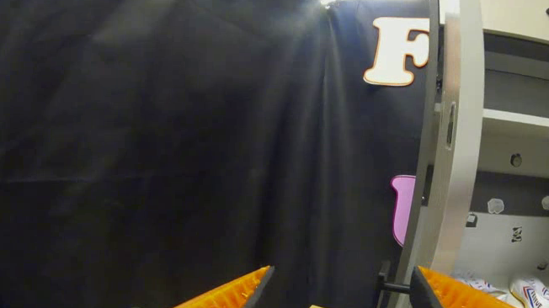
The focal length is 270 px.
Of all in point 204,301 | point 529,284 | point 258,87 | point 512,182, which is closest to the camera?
point 204,301

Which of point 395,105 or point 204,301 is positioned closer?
point 204,301

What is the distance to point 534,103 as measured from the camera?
0.421 m

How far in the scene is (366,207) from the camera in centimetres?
85.8

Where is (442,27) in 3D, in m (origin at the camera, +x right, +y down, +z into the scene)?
(0.241, -0.226, 0.309)

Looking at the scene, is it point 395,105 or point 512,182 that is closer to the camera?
point 512,182

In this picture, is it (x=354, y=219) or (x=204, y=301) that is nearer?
(x=204, y=301)

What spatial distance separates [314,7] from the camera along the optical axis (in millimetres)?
849

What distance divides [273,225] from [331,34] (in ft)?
2.695

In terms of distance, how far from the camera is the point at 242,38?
25.08 inches

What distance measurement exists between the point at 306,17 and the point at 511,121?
76.9 cm

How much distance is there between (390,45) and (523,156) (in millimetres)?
621

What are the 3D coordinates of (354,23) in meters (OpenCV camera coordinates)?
(0.282, -0.584, 0.902)

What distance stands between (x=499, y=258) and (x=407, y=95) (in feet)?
2.124

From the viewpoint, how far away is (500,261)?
466mm

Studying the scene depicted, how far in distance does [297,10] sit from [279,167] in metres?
0.591

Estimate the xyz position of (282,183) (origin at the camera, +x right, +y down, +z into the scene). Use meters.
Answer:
(0.023, 0.103, 0.837)

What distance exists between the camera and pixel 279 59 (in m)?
0.751

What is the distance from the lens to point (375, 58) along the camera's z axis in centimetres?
84.5

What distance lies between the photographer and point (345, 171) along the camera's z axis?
0.900 metres

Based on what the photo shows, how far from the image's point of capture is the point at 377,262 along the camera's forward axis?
0.827 meters

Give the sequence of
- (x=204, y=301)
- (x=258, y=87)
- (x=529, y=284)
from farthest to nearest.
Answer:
(x=258, y=87) → (x=529, y=284) → (x=204, y=301)

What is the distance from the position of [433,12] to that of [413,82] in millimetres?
500
